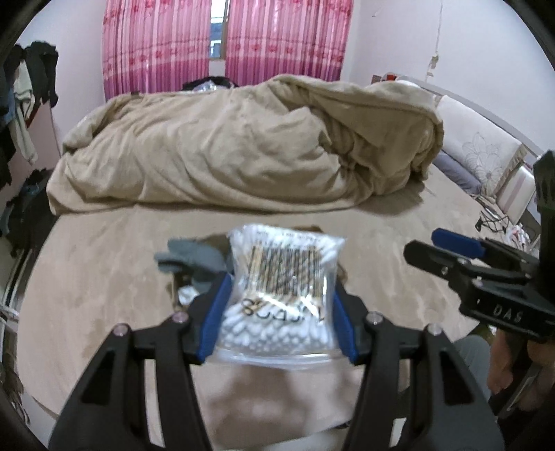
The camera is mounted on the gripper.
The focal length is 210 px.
- please estimate depth for the surface at (152, 141)
I need it in centimetres. Just the number.
= 41.0
- Please report the distance between the lens and the surface at (382, 95). I need it in centimetres. Just the number.
= 33.9
- In this picture, how far from the camera is the surface at (222, 349) in centimetres? Just the number.
= 8.9
- Along the viewing direction, how far away is the surface at (405, 183) in centimetres? Just the number.
= 66.9
- Depth reading at the surface at (347, 151) in centimetres? Just the number.
= 51.2
